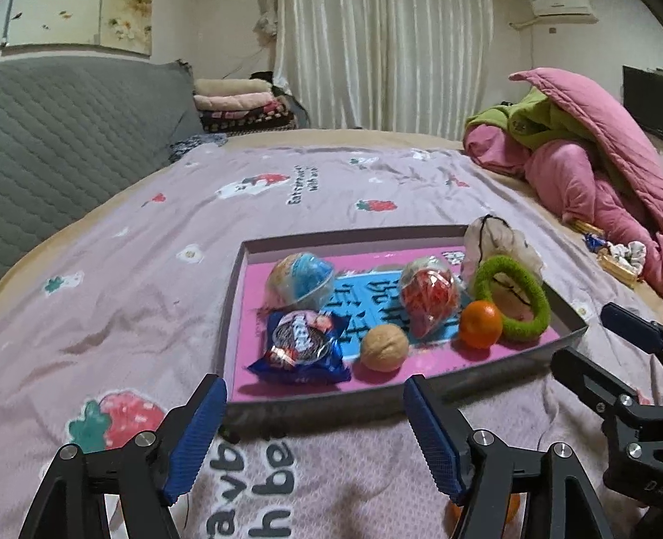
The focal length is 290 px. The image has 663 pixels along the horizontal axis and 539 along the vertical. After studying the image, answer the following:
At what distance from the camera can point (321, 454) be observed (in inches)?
5.86

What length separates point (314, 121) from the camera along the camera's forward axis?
2.541m

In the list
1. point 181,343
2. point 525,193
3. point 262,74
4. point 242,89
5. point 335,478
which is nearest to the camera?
point 335,478

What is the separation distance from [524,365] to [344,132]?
1531mm

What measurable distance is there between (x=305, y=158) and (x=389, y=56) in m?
2.271

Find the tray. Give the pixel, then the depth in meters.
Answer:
(322,397), 0.150 meters

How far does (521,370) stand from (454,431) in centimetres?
15.6

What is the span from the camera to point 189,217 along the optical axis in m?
0.451

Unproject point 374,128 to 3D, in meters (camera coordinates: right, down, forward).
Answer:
(0.424, -1.367, 2.588)

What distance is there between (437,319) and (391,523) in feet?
0.489

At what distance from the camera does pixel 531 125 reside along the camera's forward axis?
2.303ft

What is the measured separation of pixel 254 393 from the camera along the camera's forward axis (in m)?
0.181

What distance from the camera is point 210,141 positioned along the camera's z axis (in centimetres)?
128.4

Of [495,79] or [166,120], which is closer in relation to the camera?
[166,120]

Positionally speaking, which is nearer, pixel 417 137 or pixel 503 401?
pixel 503 401

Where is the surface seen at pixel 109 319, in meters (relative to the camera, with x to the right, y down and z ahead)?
(-0.235, 0.046, 0.243)

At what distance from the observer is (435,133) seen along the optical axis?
8.640 ft

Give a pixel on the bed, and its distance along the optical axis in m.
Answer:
(131, 270), 0.317 m

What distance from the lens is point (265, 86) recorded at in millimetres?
1639
